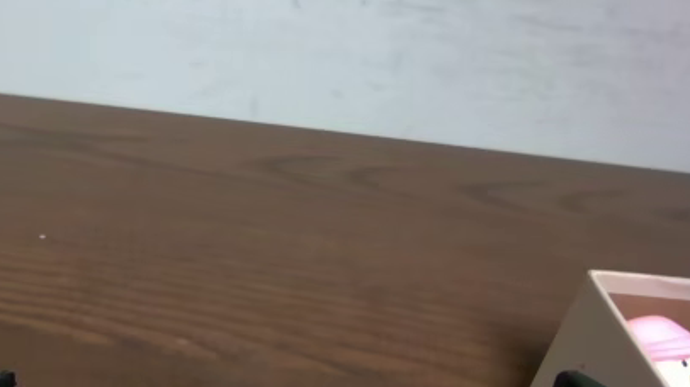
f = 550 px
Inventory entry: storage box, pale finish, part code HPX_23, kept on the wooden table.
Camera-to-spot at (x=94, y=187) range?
about 448 mm
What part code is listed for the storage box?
HPX_23
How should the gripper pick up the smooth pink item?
Reach in from above and grip gently
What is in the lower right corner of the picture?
A pale box
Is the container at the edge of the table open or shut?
It is open at the top.
